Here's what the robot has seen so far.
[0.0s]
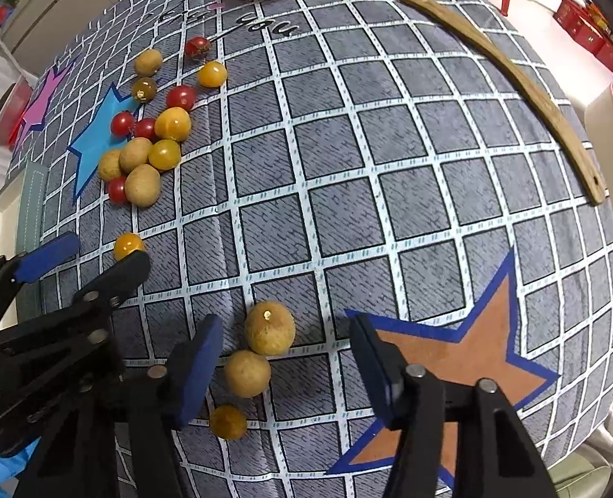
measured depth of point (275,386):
13.1 centimetres
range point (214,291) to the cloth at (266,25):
21.6 centimetres
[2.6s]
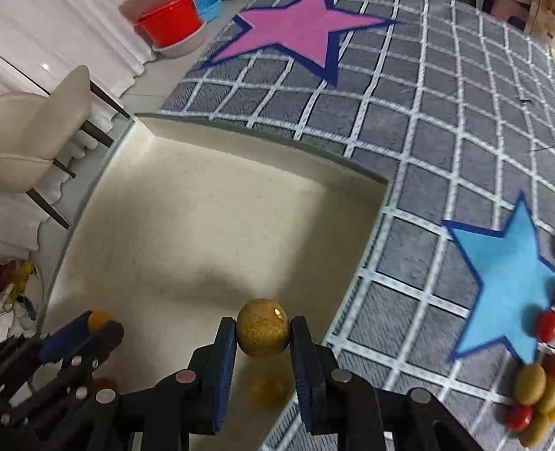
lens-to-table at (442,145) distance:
16.4 centimetres
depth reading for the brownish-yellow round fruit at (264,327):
10.2 centimetres
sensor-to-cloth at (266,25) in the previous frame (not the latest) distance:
16.3 centimetres
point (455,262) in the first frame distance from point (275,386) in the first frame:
11.8 centimetres
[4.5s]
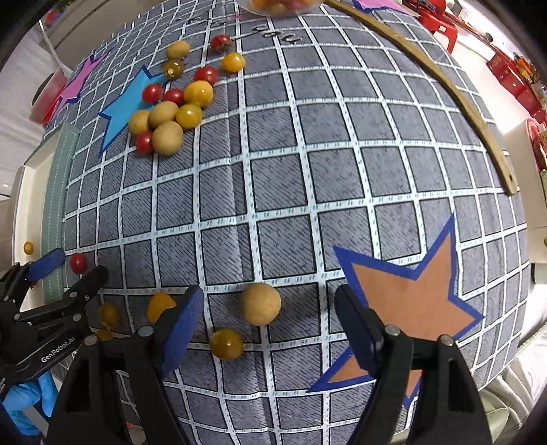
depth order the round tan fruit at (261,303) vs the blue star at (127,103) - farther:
The blue star
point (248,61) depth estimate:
15.1 centimetres
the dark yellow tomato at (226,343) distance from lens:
11.5 centimetres
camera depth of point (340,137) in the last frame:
13.4 centimetres
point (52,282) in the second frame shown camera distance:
16.5 centimetres
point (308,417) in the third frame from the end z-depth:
12.6 centimetres
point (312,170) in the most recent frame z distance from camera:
13.4 centimetres
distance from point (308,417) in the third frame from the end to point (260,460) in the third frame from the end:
4.6 centimetres
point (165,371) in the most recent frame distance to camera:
5.9 centimetres
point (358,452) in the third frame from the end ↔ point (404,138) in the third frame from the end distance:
18.4 centimetres
